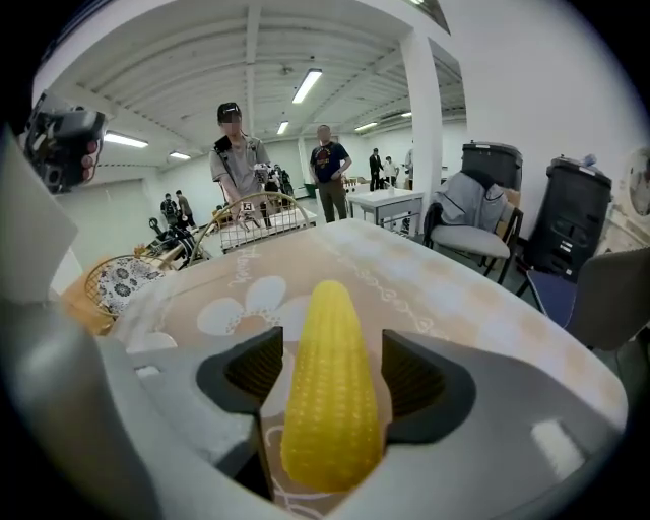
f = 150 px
The range from the camera to the spot at (223, 295) is 8 in.
The range from the camera to the spot at (358, 123) is 172 in.
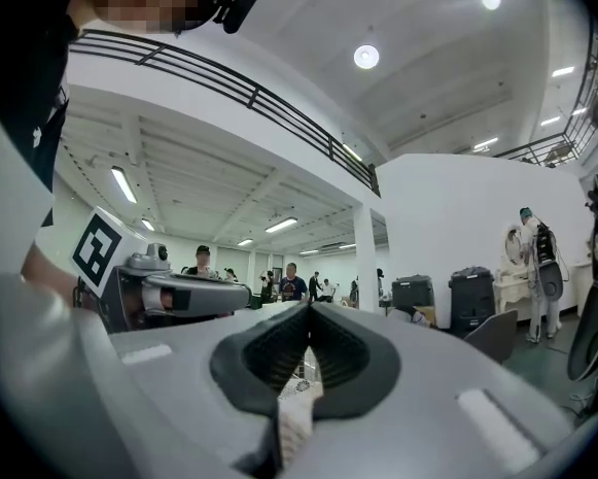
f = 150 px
The range from the camera to the spot at (373, 269) is 88 in.
The range from the camera to the spot at (172, 252) is 182 in.
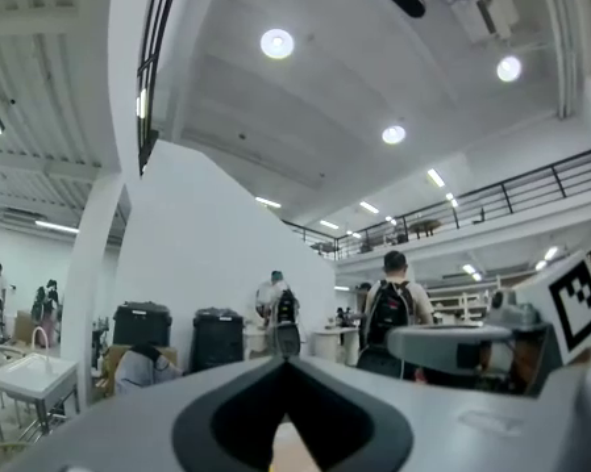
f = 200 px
The range from the camera to the spot at (324, 288) is 161 in.
The range from the camera to the spot at (234, 280) is 115 in.
